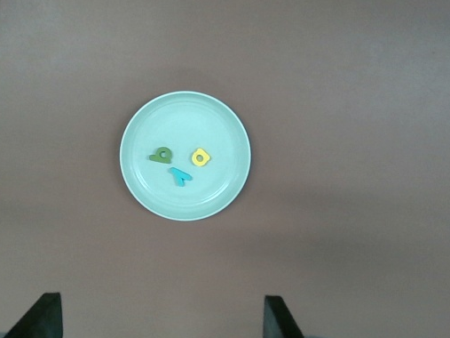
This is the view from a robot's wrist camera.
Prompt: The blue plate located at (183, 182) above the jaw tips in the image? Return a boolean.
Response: true

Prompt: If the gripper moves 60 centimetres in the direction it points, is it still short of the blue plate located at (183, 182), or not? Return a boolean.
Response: false

